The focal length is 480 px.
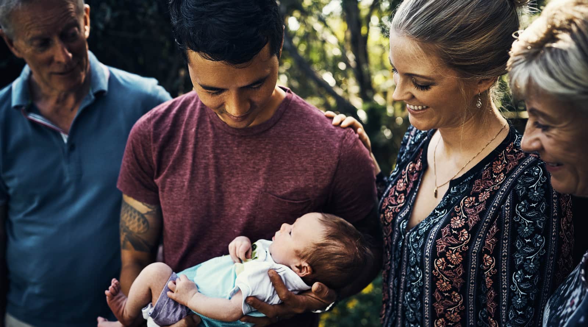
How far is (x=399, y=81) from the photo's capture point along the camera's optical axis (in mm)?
2020

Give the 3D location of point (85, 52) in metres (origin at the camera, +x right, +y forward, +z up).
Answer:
(-1.18, 2.74, 0.63)

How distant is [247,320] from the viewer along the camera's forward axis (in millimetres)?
2072

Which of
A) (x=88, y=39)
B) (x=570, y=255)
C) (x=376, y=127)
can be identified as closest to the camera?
(x=570, y=255)

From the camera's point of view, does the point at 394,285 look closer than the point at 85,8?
Yes

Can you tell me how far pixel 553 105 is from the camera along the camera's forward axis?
4.82 ft

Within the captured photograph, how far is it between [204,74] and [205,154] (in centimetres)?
43

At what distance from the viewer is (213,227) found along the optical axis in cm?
228

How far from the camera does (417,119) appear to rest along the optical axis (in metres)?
2.04

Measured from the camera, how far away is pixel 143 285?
7.18ft

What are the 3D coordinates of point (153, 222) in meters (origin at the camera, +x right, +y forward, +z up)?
(-0.70, 2.39, -0.29)

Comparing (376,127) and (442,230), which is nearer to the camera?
(442,230)

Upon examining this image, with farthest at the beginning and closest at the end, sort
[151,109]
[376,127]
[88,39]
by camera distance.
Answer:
[376,127] → [88,39] → [151,109]

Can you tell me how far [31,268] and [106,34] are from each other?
6.26 feet

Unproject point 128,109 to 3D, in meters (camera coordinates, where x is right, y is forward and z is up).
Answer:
(-0.95, 2.78, 0.31)

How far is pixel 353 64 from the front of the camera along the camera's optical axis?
5.15m

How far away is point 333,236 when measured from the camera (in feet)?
7.06

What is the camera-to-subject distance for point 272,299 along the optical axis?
6.89ft

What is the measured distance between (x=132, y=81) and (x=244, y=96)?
3.89 feet

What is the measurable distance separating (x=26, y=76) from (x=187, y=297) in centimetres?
167

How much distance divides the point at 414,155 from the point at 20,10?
2.14 meters

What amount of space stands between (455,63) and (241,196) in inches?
42.5

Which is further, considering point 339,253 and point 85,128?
point 85,128
